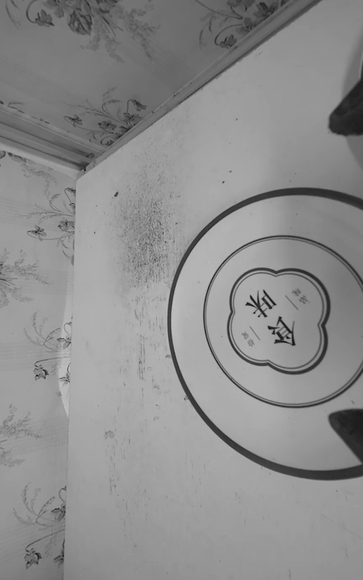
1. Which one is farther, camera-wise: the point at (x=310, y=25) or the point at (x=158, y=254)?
point at (x=158, y=254)
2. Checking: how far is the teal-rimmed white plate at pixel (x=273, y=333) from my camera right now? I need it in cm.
20.7
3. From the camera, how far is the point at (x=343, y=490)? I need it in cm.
17.4
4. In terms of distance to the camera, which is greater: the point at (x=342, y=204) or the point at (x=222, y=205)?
point at (x=222, y=205)
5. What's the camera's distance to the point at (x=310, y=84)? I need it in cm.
19.5
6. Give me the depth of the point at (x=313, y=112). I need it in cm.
19.4
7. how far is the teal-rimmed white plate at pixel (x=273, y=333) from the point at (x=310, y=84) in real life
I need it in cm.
18.2
